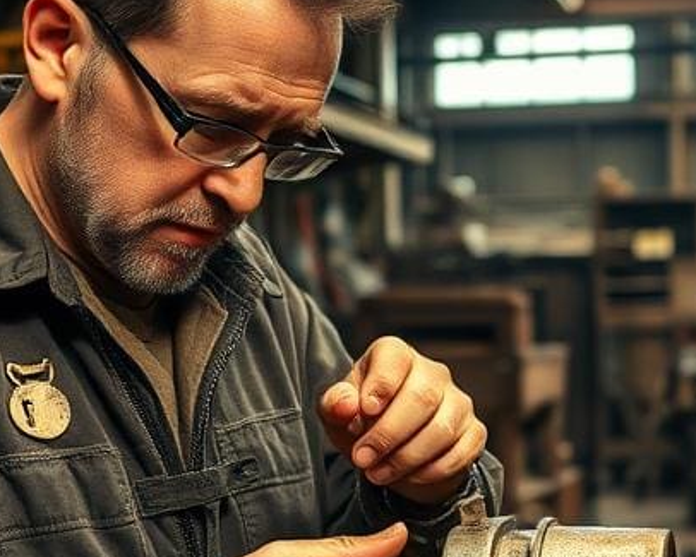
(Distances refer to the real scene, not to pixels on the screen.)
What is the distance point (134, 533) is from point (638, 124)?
1323 centimetres

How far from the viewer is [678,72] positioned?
14016 mm

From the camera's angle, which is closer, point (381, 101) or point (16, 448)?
point (16, 448)

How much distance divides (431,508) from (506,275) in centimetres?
672

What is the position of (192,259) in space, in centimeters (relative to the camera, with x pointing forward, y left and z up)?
(133, 13, 1)

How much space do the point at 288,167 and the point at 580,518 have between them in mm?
6801

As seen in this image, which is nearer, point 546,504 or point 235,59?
point 235,59

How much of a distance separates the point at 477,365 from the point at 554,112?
881cm

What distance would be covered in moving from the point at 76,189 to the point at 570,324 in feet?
37.8

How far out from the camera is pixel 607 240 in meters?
12.2

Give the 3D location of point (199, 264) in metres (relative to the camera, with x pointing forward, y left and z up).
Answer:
(1.34, 0.12, 0.01)

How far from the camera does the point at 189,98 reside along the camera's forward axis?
1266 mm

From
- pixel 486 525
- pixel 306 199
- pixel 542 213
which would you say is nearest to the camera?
pixel 486 525

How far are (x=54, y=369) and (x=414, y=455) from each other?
285 millimetres

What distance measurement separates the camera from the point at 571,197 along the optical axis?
14209mm

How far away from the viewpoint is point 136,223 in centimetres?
130

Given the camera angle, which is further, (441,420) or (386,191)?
(386,191)

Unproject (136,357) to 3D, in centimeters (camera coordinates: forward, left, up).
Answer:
(132, 17, -6)

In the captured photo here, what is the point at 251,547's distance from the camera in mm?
1374

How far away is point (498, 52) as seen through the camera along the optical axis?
14330 mm

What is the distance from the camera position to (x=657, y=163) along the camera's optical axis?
1411cm

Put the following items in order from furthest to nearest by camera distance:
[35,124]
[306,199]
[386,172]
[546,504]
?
1. [386,172]
2. [306,199]
3. [546,504]
4. [35,124]

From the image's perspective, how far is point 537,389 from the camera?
5.90 metres
